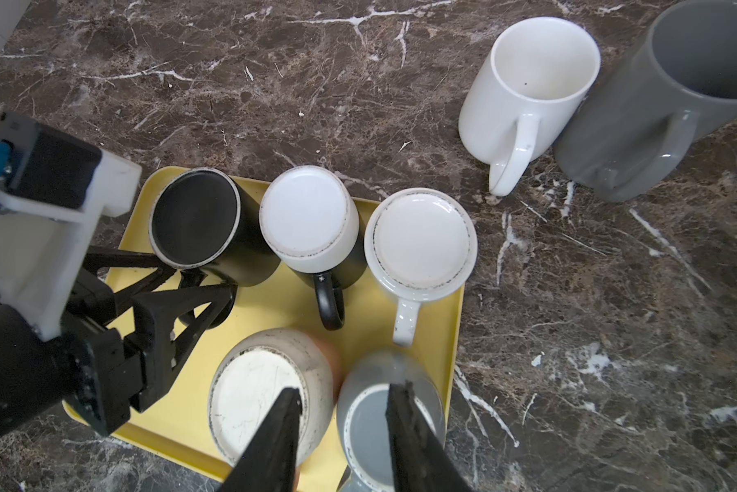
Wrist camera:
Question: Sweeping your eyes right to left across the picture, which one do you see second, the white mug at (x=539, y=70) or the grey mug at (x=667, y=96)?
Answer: the white mug

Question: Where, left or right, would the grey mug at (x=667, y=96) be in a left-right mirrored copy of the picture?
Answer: left

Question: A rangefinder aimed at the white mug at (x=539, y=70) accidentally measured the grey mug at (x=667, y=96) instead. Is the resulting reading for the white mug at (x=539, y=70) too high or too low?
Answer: too low

